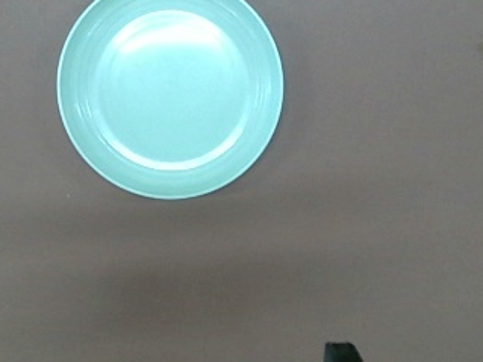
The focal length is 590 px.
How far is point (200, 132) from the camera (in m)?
0.534
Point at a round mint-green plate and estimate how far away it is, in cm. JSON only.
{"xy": [170, 73], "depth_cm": 52.9}
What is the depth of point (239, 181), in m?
0.544
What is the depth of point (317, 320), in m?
0.557
